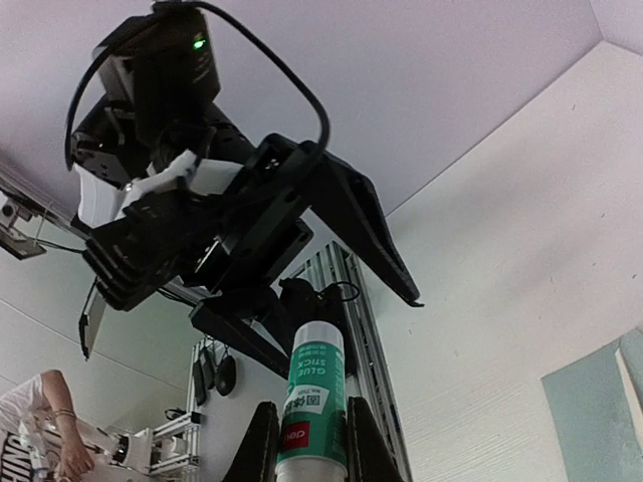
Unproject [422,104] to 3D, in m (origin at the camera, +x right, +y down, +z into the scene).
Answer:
(0.186, -0.235, 0.544)

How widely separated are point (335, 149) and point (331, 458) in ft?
1.824

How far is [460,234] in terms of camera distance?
0.529 m

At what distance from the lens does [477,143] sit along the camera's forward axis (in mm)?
597

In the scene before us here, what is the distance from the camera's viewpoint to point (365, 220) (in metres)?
0.156

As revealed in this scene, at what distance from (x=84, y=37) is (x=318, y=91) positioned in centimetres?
39.9

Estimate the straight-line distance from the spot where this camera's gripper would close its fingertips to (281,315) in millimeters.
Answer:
122

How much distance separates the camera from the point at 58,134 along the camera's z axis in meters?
0.491

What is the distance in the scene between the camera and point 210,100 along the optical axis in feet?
0.606

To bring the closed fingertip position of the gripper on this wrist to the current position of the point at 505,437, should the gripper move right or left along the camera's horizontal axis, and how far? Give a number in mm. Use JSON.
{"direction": "right", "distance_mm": 223}

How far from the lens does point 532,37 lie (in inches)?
18.13

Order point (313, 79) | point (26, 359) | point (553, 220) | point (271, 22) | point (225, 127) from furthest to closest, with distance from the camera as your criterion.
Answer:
point (26, 359), point (313, 79), point (271, 22), point (553, 220), point (225, 127)

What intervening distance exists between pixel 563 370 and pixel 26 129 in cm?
91.3

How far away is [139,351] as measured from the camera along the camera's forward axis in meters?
1.540

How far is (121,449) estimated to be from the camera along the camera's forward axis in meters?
0.797

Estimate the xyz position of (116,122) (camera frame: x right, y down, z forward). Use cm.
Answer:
(-13.6, -8.2, 20.1)

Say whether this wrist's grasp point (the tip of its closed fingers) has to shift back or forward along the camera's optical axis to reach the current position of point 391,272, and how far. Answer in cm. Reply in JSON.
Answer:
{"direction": "forward", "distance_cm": 6.2}

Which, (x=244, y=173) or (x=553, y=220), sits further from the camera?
(x=553, y=220)

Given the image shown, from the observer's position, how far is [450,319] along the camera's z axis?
463mm

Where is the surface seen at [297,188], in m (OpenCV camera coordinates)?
(-0.008, -0.025, 0.159)

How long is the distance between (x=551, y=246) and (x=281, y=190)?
16.28 inches

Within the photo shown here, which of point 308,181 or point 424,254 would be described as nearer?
point 308,181

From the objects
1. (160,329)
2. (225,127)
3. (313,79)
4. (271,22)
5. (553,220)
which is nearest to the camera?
(225,127)

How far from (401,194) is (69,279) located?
1374 mm

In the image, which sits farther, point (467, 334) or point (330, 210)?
point (467, 334)

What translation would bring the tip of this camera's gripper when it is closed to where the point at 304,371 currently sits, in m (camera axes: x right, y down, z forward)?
(-0.002, -0.011, 0.010)

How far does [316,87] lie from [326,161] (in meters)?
0.418
